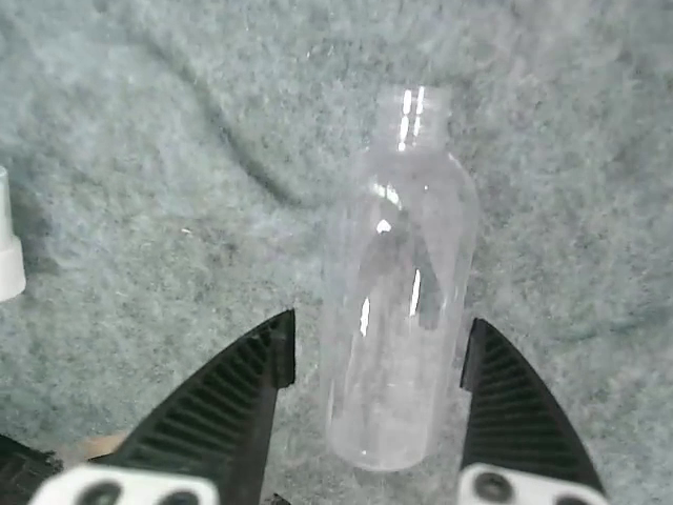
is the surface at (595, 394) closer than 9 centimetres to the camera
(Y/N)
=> N
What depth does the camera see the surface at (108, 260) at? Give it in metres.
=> 0.170 metres
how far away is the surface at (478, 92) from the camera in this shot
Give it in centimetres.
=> 14.9 centimetres
